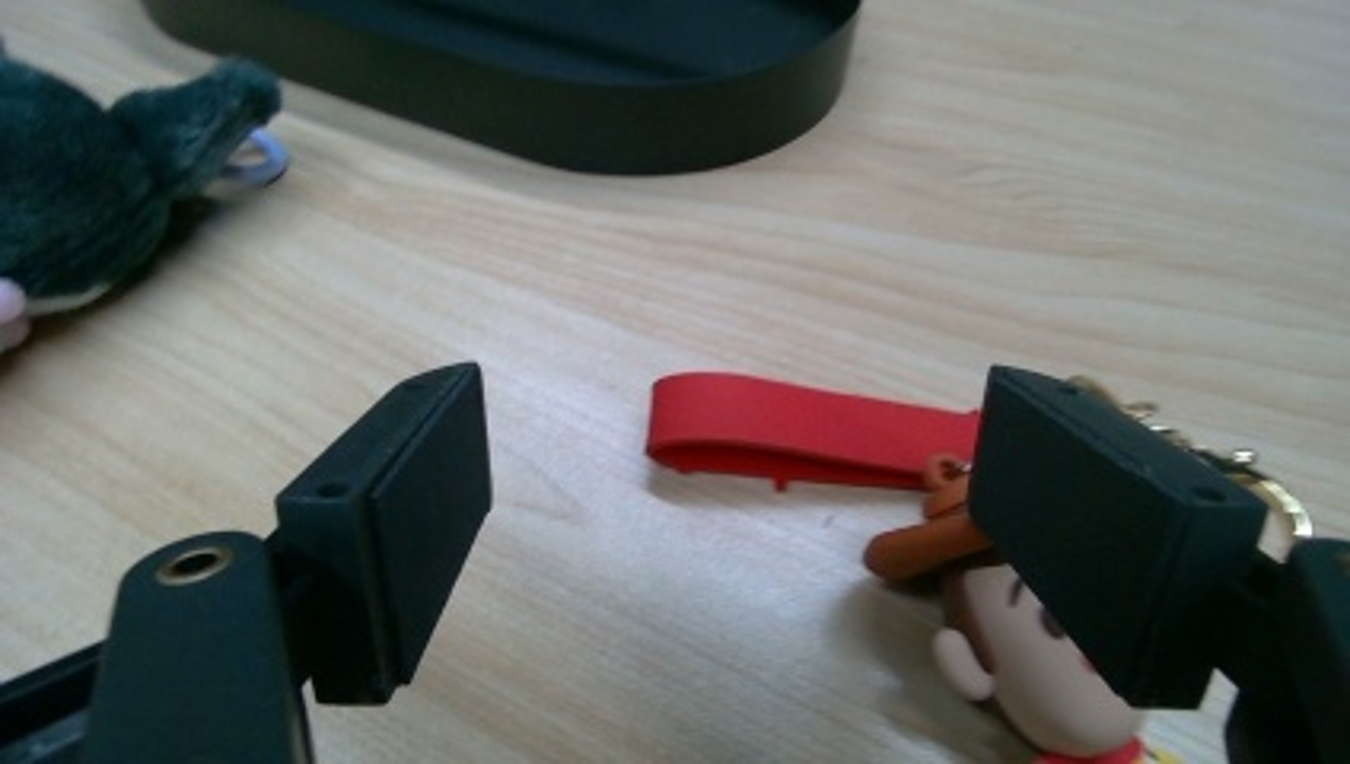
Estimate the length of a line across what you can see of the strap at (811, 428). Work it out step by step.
Physical size ≈ 2.0 cm
Endpoints: (803, 479), (818, 388)
Apparent size = √((818 - 803)² + (479 - 388)²) = 92 px
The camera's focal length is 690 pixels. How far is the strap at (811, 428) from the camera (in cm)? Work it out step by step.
Depth = focal length × physical size / apparent size = 690 × 2.0 / 92 = 15.0 cm
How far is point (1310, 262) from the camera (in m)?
0.19
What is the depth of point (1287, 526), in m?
0.14
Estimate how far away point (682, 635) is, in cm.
12.7
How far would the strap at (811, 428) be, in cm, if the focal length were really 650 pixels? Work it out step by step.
Depth = focal length × physical size / apparent size = 650 × 2.0 / 92 = 14.1 cm
